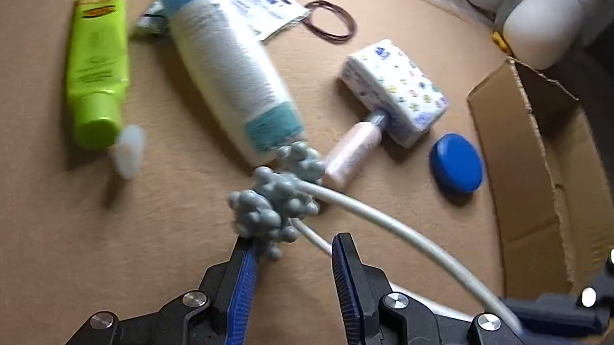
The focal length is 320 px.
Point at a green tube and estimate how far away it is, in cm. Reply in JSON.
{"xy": [98, 65], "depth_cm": 16.3}
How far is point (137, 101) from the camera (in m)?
0.176
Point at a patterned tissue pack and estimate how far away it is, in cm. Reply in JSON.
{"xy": [396, 90], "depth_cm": 20.4}
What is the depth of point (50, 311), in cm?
11.1
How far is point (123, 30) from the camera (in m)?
0.185
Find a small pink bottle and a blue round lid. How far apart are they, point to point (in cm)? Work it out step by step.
Small pink bottle: at (353, 152), depth ≈ 18.3 cm
Blue round lid: at (456, 167), depth ≈ 21.2 cm
Gap in the image plane ≈ 8.6 cm
Depth gap = 21.2 − 18.3 = 2.9 cm
Total distance = √(gap in the image plane² + depth gap²) = √(8.6² + 2.9²) = 9.1 cm
